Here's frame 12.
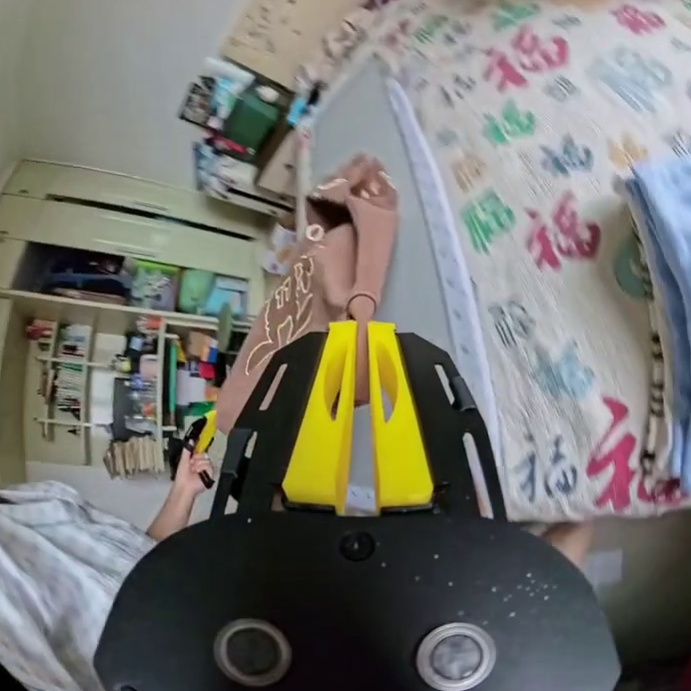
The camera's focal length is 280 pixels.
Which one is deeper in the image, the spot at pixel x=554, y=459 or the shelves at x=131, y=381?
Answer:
the shelves at x=131, y=381
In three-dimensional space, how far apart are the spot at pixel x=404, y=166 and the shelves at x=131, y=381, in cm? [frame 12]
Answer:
about 239.8 centimeters
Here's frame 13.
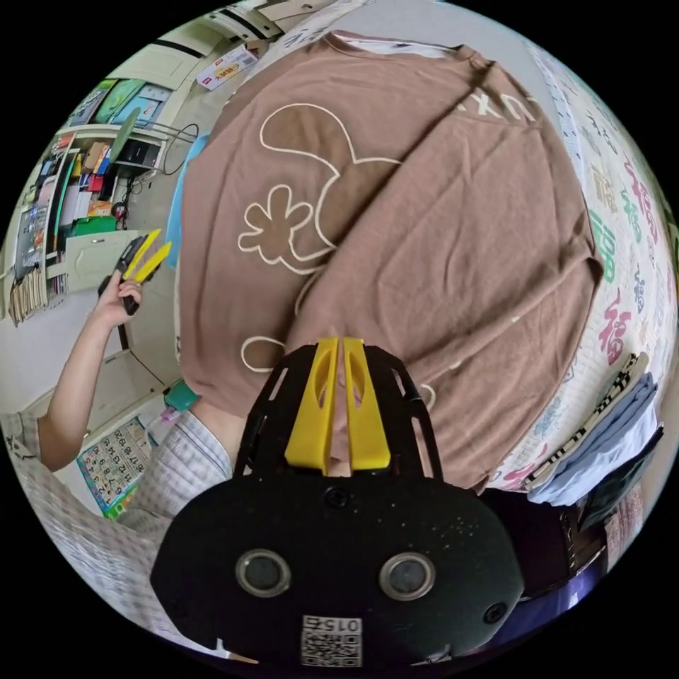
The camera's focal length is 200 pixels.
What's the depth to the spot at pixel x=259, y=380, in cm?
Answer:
about 26.1 centimeters
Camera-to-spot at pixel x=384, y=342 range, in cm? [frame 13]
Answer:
about 20.3 centimeters
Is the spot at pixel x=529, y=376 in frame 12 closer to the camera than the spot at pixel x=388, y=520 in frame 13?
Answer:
no
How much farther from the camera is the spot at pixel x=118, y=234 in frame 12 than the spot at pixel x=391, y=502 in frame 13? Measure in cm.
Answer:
180.7 centimeters
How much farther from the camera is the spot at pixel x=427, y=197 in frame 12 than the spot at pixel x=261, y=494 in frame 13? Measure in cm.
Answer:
48.1 centimeters
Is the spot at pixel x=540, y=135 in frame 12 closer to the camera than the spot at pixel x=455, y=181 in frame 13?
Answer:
no
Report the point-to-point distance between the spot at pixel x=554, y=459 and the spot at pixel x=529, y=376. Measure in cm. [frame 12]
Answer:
about 12.4 centimeters
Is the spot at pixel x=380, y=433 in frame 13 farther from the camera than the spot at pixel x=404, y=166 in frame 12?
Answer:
no
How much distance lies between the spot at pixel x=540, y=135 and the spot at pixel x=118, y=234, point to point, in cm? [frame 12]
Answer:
about 280.9 centimeters
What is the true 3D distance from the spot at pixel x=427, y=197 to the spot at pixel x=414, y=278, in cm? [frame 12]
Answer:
about 18.2 centimeters
